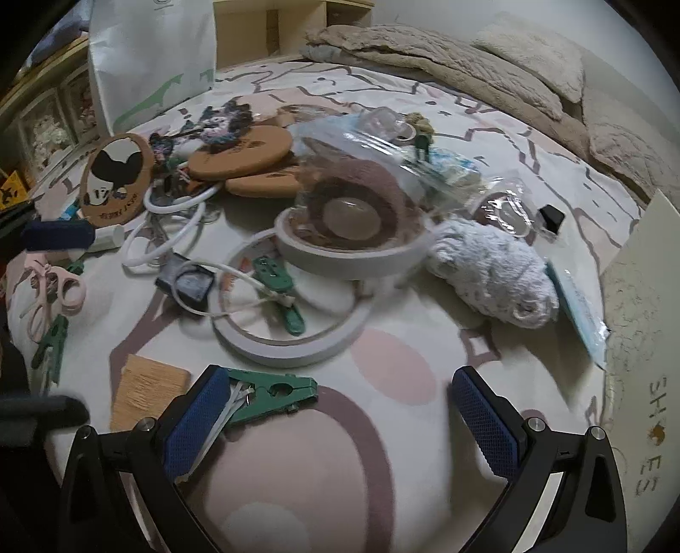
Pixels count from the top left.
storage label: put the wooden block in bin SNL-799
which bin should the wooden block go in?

bin SNL-799

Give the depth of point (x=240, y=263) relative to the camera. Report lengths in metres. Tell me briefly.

Estimated at 0.149 m.

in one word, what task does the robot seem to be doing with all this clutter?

tidying

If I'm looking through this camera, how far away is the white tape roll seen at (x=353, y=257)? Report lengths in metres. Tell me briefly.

0.109 m or so.

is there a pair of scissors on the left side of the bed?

yes, there's a pair of scissors over on the left.

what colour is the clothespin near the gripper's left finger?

it's green.

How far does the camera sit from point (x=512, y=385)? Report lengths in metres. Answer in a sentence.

I'd say 0.107 m.

